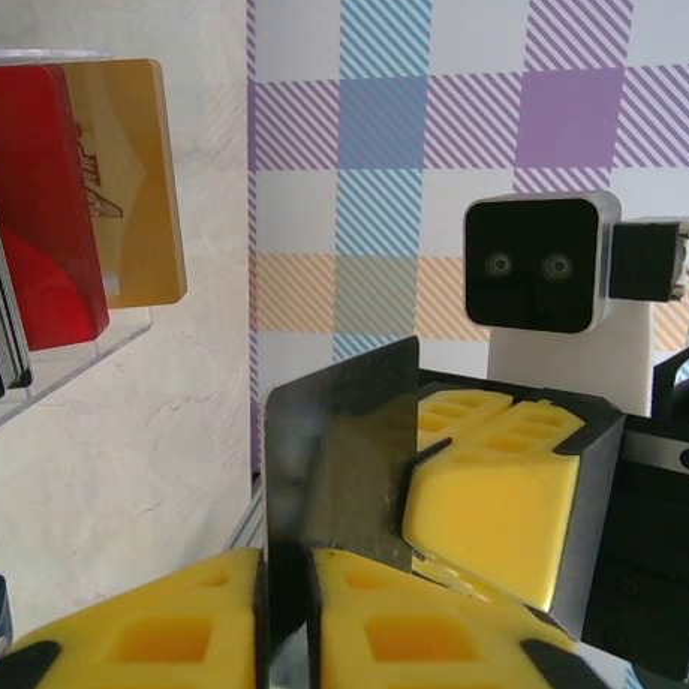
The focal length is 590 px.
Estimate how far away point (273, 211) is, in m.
0.640
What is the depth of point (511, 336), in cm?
20.2
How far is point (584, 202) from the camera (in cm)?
16.9
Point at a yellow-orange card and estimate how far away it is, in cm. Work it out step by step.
Location: (117, 96)
Edge pixels: (110, 62), (150, 304)
Apparent span = sqrt((150 - 110)**2 + (304 - 62)**2) = 245 px
Physical span ~ 8.4 cm
Distance = focal length * physical span / apparent span = 590 * 8.4 / 245 = 20.2 cm
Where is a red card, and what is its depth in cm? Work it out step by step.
Location: (20, 111)
Edge pixels: (7, 66), (81, 340)
Apparent span = sqrt((81 - 7)**2 + (340 - 66)**2) = 284 px
Physical span ~ 8.4 cm
Distance = focal length * physical span / apparent span = 590 * 8.4 / 284 = 17.5 cm
